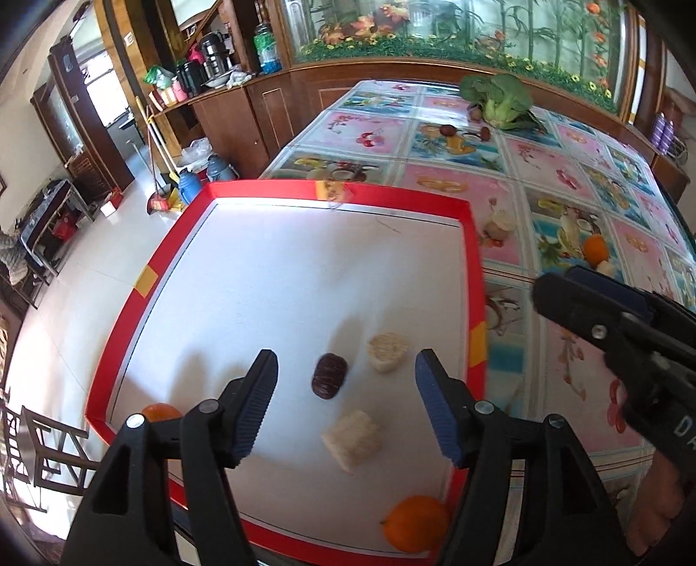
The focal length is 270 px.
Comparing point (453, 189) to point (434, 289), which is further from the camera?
point (453, 189)

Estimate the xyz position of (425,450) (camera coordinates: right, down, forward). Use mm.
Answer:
(45, 92, 126)

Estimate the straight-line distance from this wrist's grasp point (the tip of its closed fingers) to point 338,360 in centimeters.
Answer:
2.6

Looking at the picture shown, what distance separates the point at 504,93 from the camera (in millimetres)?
286

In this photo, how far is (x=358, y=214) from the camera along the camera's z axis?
0.233 meters

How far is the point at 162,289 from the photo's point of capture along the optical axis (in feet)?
0.672

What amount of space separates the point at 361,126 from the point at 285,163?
143 mm

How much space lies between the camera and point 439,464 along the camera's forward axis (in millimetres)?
120

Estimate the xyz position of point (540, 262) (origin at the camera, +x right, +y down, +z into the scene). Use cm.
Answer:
(17.2, -2.2, 19.0)

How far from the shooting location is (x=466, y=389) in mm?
84

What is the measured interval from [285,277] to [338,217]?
0.247 ft

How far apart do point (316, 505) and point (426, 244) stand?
20.1cm

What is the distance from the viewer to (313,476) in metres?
0.123

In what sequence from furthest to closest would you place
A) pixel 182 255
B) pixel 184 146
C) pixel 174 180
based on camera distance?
pixel 174 180 → pixel 184 146 → pixel 182 255

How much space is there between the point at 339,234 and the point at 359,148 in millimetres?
166

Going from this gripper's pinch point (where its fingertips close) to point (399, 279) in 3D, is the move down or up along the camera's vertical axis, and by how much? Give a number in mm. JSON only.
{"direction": "up", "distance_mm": 40}

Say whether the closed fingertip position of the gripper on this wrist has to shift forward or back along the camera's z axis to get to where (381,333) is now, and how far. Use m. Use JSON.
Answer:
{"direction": "forward", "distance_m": 0.039}

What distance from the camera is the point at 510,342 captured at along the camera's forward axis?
0.158 m

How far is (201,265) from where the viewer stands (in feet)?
0.706

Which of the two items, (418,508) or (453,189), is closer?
(418,508)

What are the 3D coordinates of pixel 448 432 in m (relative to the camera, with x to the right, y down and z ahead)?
(0.033, 0.047, 0.072)

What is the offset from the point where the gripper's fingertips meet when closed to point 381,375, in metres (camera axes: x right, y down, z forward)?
(0.022, 0.018, 0.023)

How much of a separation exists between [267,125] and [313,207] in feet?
4.350

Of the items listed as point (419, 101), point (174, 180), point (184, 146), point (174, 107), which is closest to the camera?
point (419, 101)

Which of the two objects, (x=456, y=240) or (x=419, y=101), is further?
(x=419, y=101)

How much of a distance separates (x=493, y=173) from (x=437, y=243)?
0.496ft

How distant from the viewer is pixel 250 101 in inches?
42.00
